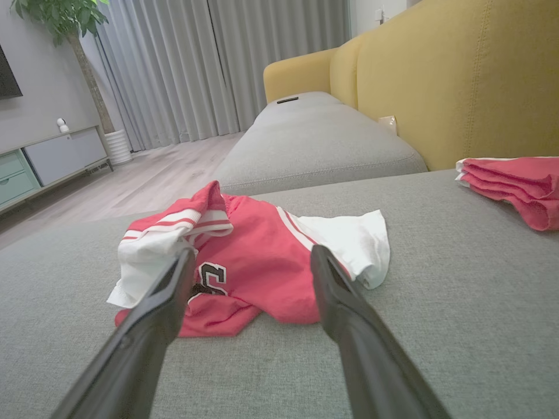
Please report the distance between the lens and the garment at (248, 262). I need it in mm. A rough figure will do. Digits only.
227

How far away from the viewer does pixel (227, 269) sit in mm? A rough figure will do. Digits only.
223

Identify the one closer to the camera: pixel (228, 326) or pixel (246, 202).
pixel (228, 326)

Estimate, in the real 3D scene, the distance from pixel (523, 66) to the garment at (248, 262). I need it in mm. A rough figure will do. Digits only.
610

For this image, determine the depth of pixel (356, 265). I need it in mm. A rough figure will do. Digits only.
231

